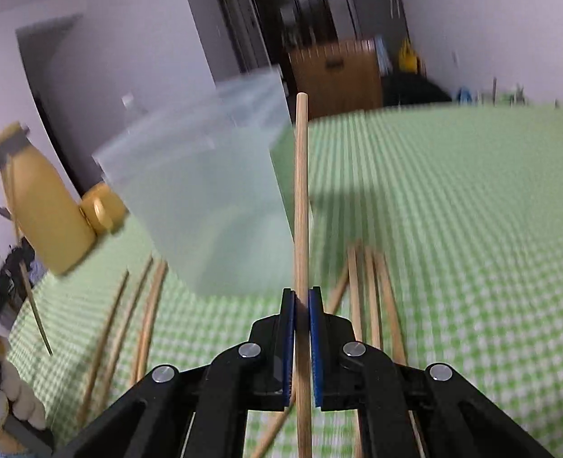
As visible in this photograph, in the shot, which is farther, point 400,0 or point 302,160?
point 400,0

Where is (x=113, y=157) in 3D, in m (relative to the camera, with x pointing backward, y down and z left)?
(-0.189, -0.056, 0.136)

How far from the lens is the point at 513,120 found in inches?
16.31

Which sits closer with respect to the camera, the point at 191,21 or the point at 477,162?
the point at 477,162

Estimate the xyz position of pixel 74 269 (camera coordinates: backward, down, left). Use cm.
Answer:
(-44.8, 8.4, 42.2)

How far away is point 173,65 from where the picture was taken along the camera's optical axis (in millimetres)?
2319

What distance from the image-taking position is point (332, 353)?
79 millimetres

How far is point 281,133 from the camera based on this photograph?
20.7 cm

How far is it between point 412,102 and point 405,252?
1.671 m

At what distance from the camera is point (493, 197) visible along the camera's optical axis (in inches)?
10.65

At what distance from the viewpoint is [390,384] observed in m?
0.060

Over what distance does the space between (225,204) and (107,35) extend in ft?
11.359

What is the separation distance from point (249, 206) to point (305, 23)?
4.702 metres

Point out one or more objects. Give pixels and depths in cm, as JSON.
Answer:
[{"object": "container", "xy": [209, 196], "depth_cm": 20.1}]

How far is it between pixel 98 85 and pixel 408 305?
3732 mm

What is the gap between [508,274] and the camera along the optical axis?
0.190m

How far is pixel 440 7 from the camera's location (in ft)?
3.829

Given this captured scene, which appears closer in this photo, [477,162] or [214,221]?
[214,221]
